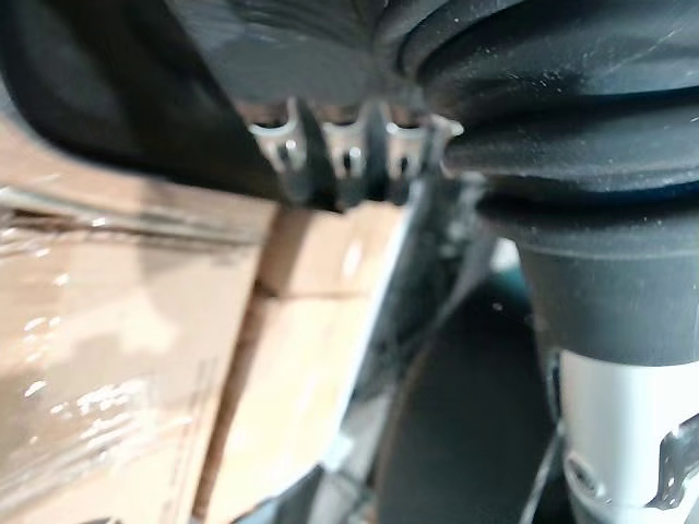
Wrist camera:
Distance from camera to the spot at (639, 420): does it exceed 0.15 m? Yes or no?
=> no
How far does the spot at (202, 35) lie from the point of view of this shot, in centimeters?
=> 6.9 cm
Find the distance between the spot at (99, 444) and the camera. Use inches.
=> 7.6 in
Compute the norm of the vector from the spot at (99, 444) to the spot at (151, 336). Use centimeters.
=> 6.8 cm
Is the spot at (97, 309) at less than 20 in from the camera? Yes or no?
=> yes
